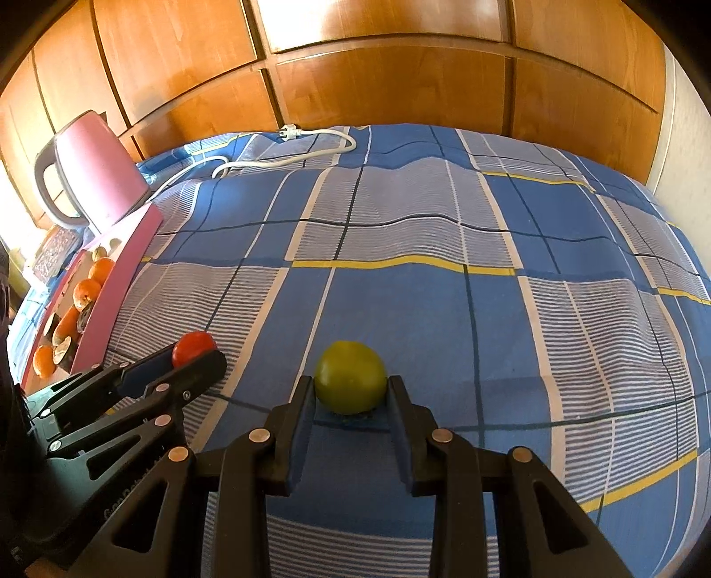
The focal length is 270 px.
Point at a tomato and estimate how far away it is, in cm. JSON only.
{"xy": [193, 344], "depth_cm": 13.6}
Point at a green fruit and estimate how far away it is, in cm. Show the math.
Position in the image: (351, 380)
Edges: (350, 341), (350, 414)
Apparent span = 414 - 341 = 73 px
True span ~ 3.1 cm
Distance = focal length * true span / apparent span = 270 * 3.1 / 73 = 11.5 cm
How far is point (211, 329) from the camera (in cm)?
16.7
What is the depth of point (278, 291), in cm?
18.0
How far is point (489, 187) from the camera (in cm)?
22.2
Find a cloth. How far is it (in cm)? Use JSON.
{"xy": [537, 303], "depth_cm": 14.2}
